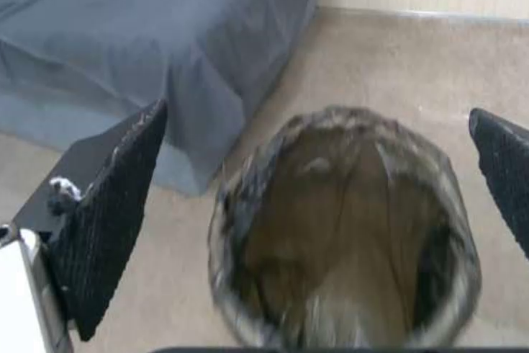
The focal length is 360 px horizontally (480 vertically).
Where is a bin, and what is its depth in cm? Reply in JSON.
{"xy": [235, 211], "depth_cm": 37.5}
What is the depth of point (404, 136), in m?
0.388
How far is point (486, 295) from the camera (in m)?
0.545
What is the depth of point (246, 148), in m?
0.851
